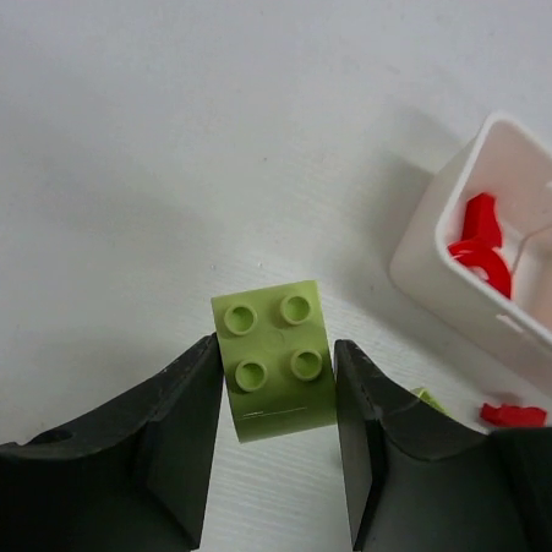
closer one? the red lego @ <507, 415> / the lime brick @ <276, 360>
It's the lime brick.

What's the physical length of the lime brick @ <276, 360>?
I make the lime brick @ <276, 360> about 43 millimetres.

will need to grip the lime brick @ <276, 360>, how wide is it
Around 30 millimetres across.

